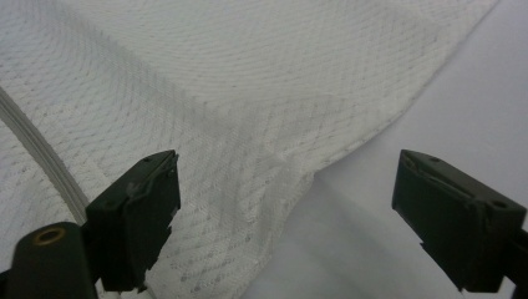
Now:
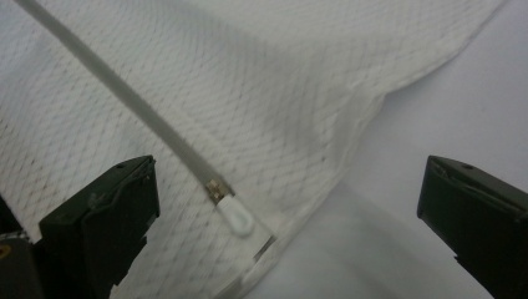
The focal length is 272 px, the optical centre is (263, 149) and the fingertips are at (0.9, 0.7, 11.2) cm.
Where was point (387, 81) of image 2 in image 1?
[320, 154]
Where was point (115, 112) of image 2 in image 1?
[17, 167]
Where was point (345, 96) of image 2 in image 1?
[276, 167]
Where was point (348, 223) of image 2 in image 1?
out of view
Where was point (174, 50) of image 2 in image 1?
[100, 93]
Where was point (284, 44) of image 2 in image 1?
[215, 101]
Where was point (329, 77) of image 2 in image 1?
[259, 145]
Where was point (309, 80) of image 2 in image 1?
[238, 146]
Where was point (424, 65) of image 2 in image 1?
[362, 133]
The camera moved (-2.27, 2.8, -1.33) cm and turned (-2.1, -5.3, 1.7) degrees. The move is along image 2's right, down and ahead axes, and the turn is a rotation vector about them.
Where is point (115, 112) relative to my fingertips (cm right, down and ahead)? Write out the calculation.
Same point in image 1: (17, 167)
Lens distortion: small
With the camera's turn undone = (17, 167) rotated by (2.1, 5.3, -1.7) degrees = (60, 162)
Parallax in x = 60 - 115 = -55 px
Pixels from centre = 60 - 263 = -203 px
Depth = (focal length * move right - pixels from centre * move ahead) / parallax = (272 * (-2.27) - (-203) * (-1.33)) / (-55) = (-617.44 - 269.99) / (-55) = -887.43 / (-55) = 16.1 cm
Right of the camera = (x - centre x) * depth / focal length = (115 - 263) * 16.1 / 272 = -8.8 cm
Down from the camera = (y - centre y) * depth / focal length = (112 - 149) * 16.1 / 272 = -2.2 cm
Offset = (right, down, depth) - fingertips = (-8.8, -2.2, 16.1) - (0.9, 0.7, 11.2) = (-9.7, -2.9, 4.9) cm
Between the fingers? no
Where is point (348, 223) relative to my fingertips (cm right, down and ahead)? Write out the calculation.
Same point in image 1: out of view, so can't triangulate
Depth by eye ≈ 12.5 cm
Right of the camera = (x - centre x) * depth / focal length = (348 - 263) * 12.5 / 272 = 3.9 cm
Down from the camera = (y - centre y) * depth / focal length = (223 - 149) * 12.5 / 272 = 3.4 cm
Offset = (right, down, depth) - fingertips = (3.9, 3.4, 12.5) - (0.9, 0.7, 11.2) = (3.0, 2.7, 1.3) cm
Between the fingers? no
